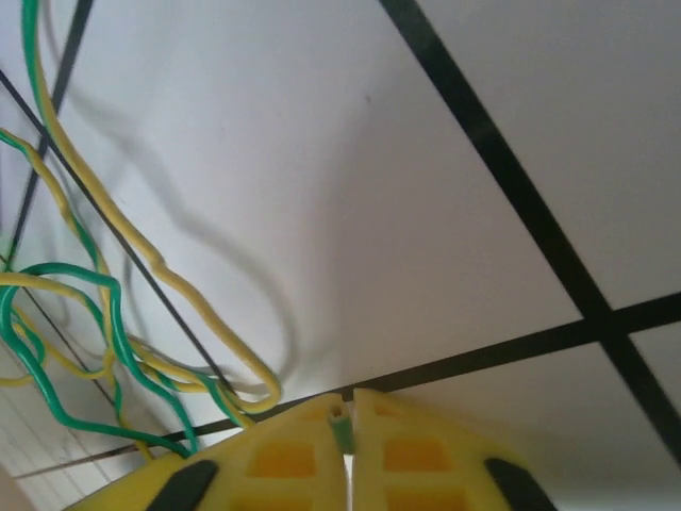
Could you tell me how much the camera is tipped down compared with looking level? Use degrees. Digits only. 48
